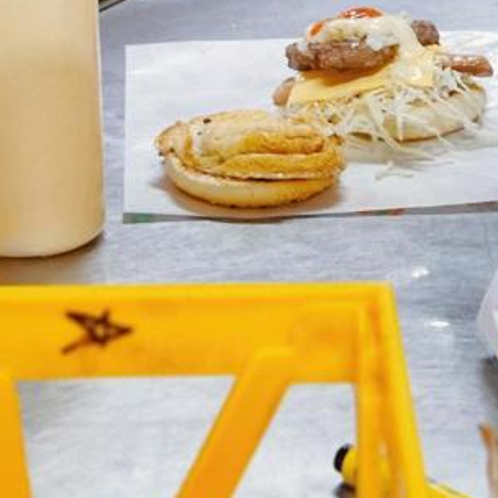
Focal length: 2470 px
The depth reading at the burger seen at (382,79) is 1.42 m.
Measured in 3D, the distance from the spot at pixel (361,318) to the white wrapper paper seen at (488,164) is 0.43 m.
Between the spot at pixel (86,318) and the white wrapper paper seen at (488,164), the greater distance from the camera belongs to the white wrapper paper seen at (488,164).
